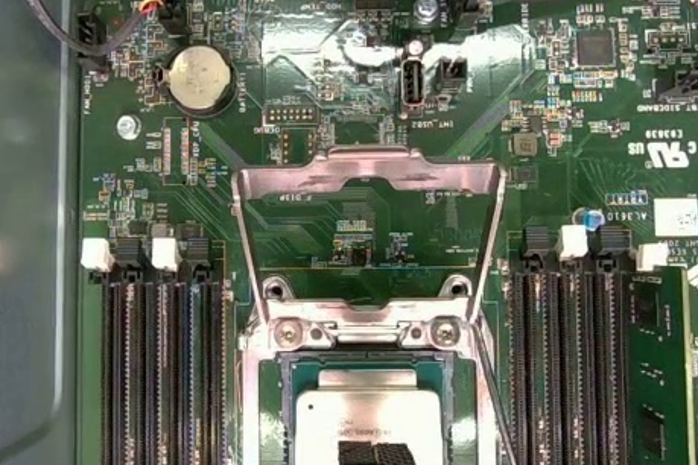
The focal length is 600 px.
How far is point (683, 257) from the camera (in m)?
0.180
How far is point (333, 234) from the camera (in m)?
0.186
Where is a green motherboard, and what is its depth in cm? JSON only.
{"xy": [640, 128], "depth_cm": 18.3}
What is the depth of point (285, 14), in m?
0.191
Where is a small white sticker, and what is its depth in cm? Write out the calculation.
Location: (674, 213)
Edges: (676, 198), (676, 236)
Size in the image = 236 - 198 = 38 px
Actual size: about 1.2 cm
Depth = focal length * actual size / size in the image = 600 * 1.2 / 38 = 18.9 cm
